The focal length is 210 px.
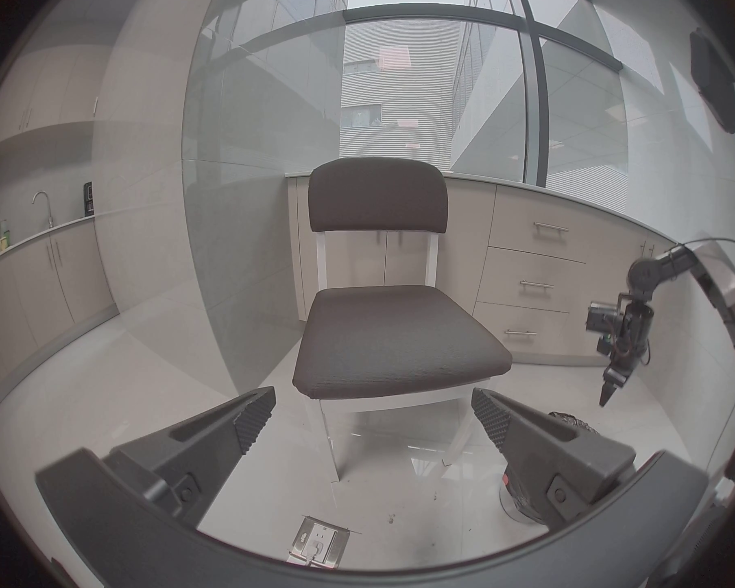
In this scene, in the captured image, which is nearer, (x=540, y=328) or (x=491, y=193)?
(x=491, y=193)

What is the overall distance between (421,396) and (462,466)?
433 millimetres

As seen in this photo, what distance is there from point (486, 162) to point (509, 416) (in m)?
1.426

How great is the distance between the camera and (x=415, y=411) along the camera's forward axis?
0.705 meters

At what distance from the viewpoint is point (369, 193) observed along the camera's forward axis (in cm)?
51.2

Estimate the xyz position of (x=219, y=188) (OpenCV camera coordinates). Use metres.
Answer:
(-0.410, -0.287, 0.465)

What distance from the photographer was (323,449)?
37.6 cm

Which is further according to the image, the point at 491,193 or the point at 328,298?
the point at 491,193

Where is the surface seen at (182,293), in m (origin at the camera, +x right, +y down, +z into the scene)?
(-0.548, 0.002, 0.502)

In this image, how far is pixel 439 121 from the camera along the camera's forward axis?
110.1cm

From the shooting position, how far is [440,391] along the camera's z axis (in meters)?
0.336

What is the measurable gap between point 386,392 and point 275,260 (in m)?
0.687

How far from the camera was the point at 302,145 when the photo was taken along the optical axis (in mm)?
791

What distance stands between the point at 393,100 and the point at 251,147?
115.5 centimetres

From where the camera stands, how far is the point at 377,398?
0.321 meters

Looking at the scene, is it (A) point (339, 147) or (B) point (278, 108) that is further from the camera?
(A) point (339, 147)

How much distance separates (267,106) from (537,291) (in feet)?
4.013

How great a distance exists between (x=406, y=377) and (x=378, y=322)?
145mm

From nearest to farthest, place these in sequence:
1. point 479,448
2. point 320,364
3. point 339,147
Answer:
point 320,364
point 479,448
point 339,147

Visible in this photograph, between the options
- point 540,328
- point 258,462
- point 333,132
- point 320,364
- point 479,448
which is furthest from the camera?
point 333,132

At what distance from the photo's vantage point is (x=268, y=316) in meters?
0.784

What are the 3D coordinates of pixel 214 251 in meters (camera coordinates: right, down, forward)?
(-0.425, -0.115, 0.498)

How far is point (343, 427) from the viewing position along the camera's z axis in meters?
0.633
